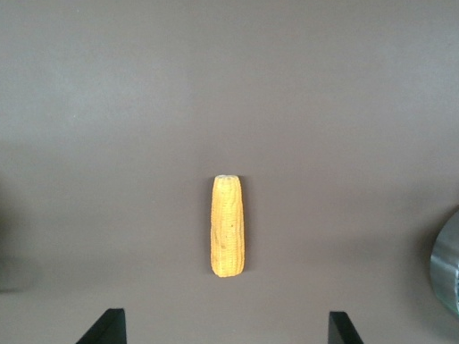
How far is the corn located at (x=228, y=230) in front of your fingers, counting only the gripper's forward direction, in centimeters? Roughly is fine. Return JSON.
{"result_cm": 34}
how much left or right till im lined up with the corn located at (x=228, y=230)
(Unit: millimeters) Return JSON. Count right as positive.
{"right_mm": -22}
